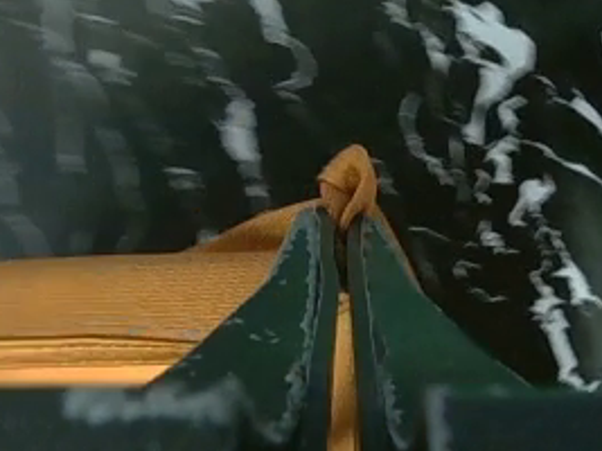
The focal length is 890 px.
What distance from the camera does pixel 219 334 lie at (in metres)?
0.097

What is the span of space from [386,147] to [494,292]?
75 mm

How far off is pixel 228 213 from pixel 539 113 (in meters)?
0.152

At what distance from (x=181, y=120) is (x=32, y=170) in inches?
3.78

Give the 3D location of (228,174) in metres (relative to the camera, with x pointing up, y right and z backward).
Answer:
(0.024, -0.033, -0.413)

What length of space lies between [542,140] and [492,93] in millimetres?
28

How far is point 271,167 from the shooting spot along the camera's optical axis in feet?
1.322

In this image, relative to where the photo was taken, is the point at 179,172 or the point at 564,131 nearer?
the point at 564,131

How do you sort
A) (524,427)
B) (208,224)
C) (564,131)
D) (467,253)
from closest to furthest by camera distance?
(524,427)
(564,131)
(467,253)
(208,224)

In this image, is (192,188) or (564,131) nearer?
(564,131)

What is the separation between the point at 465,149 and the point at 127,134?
0.170 meters

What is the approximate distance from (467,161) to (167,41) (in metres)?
0.155

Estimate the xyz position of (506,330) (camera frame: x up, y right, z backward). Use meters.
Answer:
(-0.043, 0.085, -0.368)

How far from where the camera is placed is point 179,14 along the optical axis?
16.18 inches

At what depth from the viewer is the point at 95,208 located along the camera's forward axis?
17.73 inches

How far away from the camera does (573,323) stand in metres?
0.354

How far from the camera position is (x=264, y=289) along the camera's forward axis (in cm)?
11.1

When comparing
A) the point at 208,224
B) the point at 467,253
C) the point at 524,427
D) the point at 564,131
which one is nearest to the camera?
the point at 524,427

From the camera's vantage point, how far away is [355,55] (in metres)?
0.376

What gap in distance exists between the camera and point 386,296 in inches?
4.20

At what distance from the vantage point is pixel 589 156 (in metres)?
0.340

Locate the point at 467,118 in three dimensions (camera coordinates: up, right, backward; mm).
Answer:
(44, 69, -358)

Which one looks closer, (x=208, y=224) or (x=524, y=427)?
(x=524, y=427)
